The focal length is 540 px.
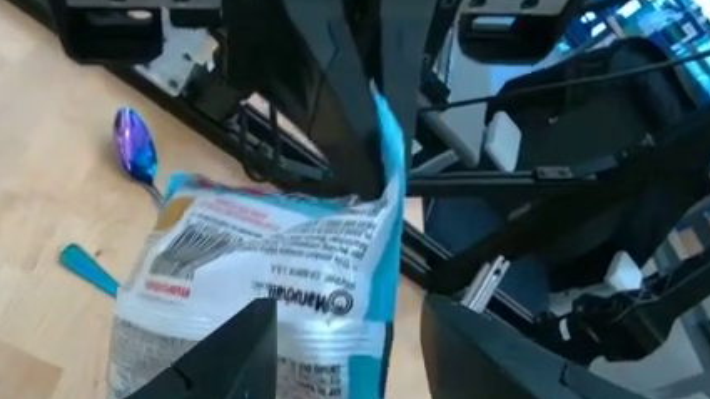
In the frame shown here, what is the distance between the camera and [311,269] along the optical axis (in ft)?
0.399

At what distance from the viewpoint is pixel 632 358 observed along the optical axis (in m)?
0.751

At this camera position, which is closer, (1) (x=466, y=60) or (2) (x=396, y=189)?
(2) (x=396, y=189)

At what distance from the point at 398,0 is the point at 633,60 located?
1.624 metres

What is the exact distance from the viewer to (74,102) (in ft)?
1.477

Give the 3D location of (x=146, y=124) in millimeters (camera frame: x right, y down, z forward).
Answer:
(-199, -72, 500)

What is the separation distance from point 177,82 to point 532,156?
1249 mm

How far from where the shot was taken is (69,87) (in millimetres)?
455

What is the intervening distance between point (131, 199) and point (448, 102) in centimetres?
57.5

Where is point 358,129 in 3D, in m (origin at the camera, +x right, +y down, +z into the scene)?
(0.000, -0.018, 0.143)

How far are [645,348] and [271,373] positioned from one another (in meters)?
0.765

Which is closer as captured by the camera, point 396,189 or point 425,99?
point 396,189

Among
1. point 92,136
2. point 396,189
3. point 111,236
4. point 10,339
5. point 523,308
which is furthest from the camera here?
point 523,308

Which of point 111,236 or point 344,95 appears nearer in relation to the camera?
point 344,95

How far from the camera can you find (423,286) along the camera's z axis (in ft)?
2.299

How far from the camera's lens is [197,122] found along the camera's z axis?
0.540m

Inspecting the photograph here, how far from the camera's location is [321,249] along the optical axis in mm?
125

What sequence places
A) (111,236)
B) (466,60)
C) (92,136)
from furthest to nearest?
(466,60) > (92,136) > (111,236)

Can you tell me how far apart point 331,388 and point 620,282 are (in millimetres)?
1691

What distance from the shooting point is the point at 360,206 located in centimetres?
13.8

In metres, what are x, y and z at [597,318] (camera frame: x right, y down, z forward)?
(0.328, 0.163, 0.773)

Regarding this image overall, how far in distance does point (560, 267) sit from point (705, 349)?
7.968 feet

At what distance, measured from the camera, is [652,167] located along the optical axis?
55.5 centimetres
